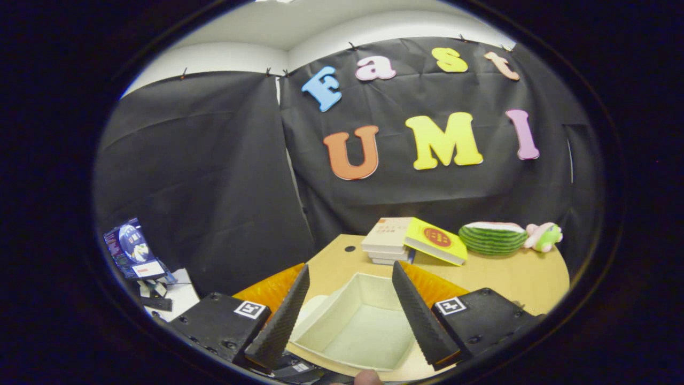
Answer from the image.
depth from camera for the cream storage box at pixel (357, 326)
Report lengths in mm. No need to be exact. Approximately 350 mm
depth from camera for the watermelon toy at pixel (493, 238)
Report lengths in mm. No need to be exact. Approximately 469 mm
depth from camera for the yellow book at pixel (436, 241)
Report lengths in mm. No need to be exact. Approximately 587 mm
depth from camera for the orange mat at pixel (270, 289)
Report lengths in mm. No need to be exact. Approximately 96 mm
depth from camera for the spot at (310, 106)
Report lengths in mm. No need to be exact. Approximately 1060 mm
depth from camera for the spot at (359, 294)
Report lengths in mm. No need to be exact. Approximately 394 mm
Estimate the real-world distance between the watermelon toy at pixel (493, 238) and the cream storage box at pixel (357, 326). Report lengths in mm. No need to be exact. Approximately 576 mm
Quick one: the spot at (342, 105) nearer the lens than the spot at (379, 263)? Write 1 for yes and 0 for no. 0
